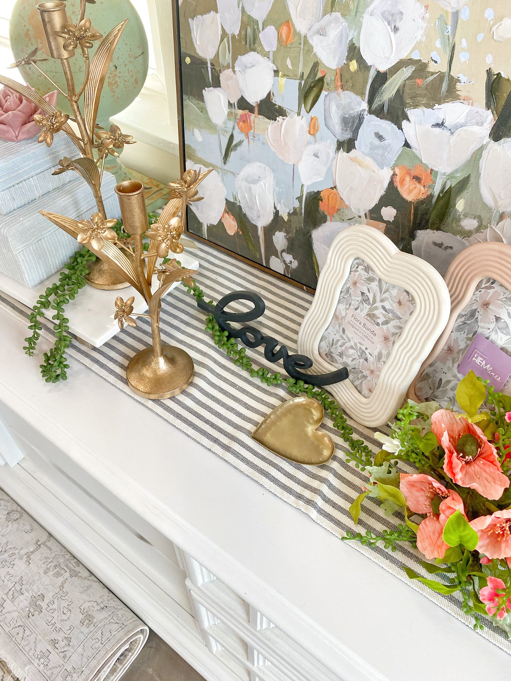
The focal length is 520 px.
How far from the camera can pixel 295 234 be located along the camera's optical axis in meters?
0.88

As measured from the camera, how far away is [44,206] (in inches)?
34.0

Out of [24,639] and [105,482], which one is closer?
[105,482]

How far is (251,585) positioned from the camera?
61 cm

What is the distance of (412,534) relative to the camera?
61cm

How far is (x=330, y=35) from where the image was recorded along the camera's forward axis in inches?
26.4

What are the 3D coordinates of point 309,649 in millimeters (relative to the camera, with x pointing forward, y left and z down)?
(573, -60, 341)

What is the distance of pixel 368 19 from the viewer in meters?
0.63

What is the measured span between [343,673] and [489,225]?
55 cm

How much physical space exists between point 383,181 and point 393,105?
0.10 m

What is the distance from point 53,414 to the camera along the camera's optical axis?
2.53 feet

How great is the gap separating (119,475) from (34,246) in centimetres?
40

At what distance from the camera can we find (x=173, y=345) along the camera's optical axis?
855mm

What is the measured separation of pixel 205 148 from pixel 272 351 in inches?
15.5

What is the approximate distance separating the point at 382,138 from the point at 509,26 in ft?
0.61

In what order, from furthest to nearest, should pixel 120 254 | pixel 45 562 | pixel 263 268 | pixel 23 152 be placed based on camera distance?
pixel 45 562 → pixel 263 268 → pixel 23 152 → pixel 120 254

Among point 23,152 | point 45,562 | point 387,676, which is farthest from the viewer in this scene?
point 45,562

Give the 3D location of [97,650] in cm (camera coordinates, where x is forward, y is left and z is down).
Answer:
(102, 31, 61)

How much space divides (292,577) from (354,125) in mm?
590

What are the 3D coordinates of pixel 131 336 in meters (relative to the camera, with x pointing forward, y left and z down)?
(0.88, 0.21, -0.01)

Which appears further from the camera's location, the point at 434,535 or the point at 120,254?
the point at 120,254

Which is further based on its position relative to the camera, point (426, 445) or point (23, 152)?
point (23, 152)

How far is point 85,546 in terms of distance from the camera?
3.74 feet
